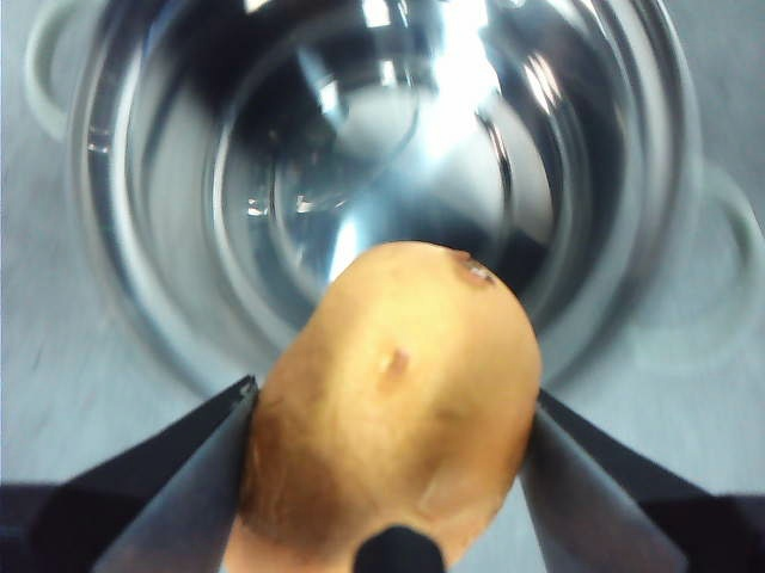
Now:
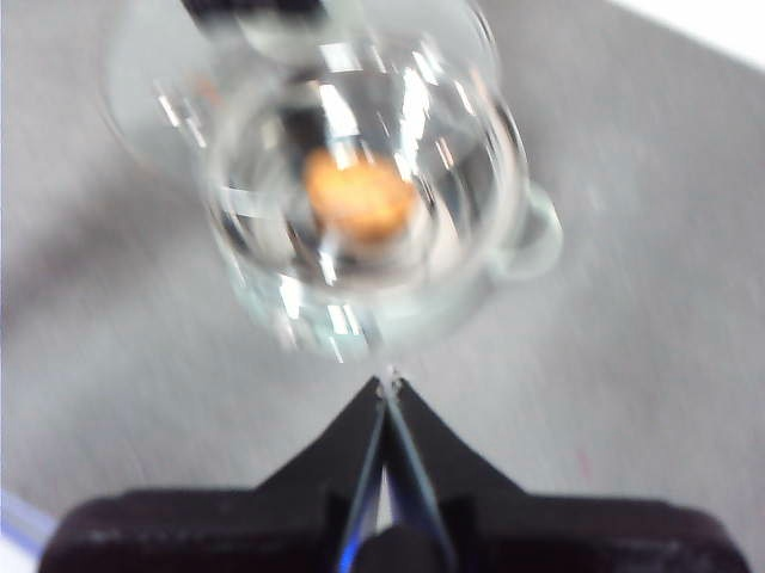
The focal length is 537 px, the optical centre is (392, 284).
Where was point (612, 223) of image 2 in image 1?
out of view
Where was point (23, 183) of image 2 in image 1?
out of view
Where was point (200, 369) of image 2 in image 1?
hidden
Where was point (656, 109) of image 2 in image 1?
out of view
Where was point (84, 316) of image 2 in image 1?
[42, 366]
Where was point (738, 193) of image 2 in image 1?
out of view
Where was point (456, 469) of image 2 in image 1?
on the gripper
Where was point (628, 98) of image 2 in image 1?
out of view
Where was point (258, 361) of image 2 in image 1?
hidden
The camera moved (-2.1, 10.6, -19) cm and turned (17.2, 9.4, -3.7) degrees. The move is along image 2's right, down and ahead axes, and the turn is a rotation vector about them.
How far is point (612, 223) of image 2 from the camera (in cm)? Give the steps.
Match in image 1: out of view, so can't triangulate
Depth: about 54.4 cm
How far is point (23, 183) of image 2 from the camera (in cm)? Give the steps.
Match in image 1: out of view, so can't triangulate
Depth: about 51.2 cm
